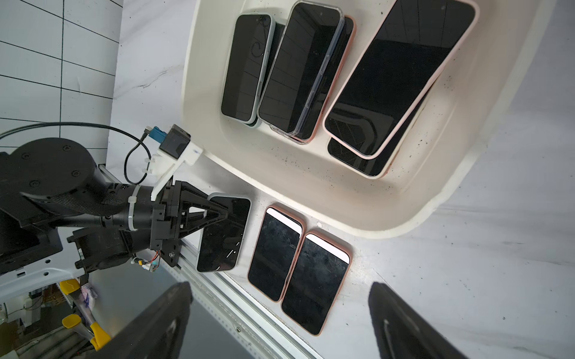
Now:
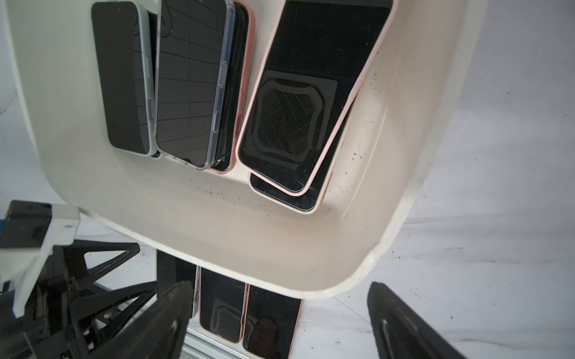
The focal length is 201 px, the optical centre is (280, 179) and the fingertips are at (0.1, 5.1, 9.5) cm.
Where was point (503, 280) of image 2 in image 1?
[567, 286]
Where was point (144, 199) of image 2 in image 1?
[236, 152]
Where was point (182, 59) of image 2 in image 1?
[289, 57]
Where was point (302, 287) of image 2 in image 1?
[362, 227]
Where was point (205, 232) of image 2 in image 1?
[282, 182]
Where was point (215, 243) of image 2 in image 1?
[289, 189]
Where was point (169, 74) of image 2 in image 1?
[279, 66]
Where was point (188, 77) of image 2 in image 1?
[287, 71]
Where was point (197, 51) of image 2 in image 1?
[299, 54]
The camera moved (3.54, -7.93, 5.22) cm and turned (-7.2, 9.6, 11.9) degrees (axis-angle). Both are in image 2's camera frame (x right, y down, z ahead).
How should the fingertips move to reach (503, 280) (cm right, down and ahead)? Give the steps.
Match in image 1: (567, 286)
Lens distortion: small
With the camera's turn undone = (567, 286) rotated by (7.2, -9.6, -11.9) degrees = (486, 195)
Parallax in y = 195 − 280 = -85 px
Pixels from centre = 195 − 179 = 16 px
Depth = (focal length × move down − pixels from centre × move ahead) / parallax = (201 × (-7.93) − 16 × 5.22) / (-85) = (-1593.93 − 83.52) / (-85) = -1677.45 / (-85) = 19.7 cm
Right of the camera ≈ 22.0 cm
Down from the camera ≈ 9.2 cm
From the fingertips = (right, down, depth) − fingertips = (22.0, 9.2, 19.7) − (0.1, 5.1, 9.5) = (21.9, 4.1, 10.2) cm
Is that point where the fingertips would close? no
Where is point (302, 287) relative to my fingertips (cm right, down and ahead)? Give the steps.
Match in image 1: (362, 227)
Lens distortion: small
With the camera's turn undone = (362, 227) rotated by (7.2, -9.6, -11.9) degrees = (329, 186)
Parallax in y = 186 − 287 = -101 px
Pixels from centre = 186 − 179 = 7 px
Depth = (focal length × move down − pixels from centre × move ahead) / parallax = (201 × (-7.93) − 7 × 5.22) / (-101) = (-1593.93 − 36.54) / (-101) = -1630.47 / (-101) = 16.1 cm
Right of the camera ≈ 1.8 cm
Down from the camera ≈ 8.1 cm
From the fingertips = (right, down, depth) − fingertips = (1.8, 8.1, 16.1) − (0.1, 5.1, 9.5) = (1.7, 3.0, 6.6) cm
Is that point where the fingertips would close? no
